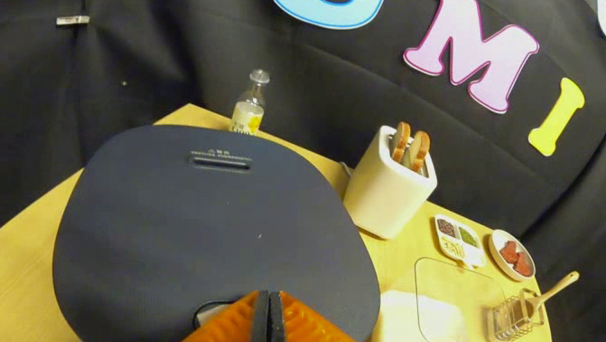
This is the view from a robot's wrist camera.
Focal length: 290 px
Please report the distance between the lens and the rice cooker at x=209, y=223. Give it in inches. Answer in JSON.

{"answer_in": 7}

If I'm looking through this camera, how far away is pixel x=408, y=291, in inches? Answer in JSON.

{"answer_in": 16}

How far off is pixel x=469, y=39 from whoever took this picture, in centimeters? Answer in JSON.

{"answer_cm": 60}

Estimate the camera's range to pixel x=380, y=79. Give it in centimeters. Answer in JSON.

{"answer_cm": 69}

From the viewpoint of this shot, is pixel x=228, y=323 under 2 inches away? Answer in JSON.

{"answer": false}

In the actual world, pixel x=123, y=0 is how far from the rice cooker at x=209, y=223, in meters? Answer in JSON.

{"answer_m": 0.85}

